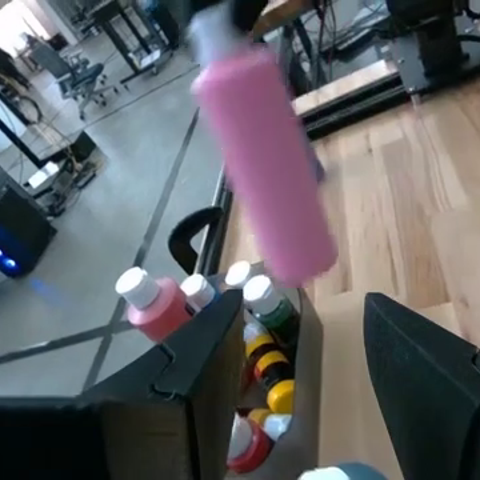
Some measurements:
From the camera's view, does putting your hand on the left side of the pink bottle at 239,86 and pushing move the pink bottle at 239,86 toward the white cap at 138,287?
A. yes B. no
B
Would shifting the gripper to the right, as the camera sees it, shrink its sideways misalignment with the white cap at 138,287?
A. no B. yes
A
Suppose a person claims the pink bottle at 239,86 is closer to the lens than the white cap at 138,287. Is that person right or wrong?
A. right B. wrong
A
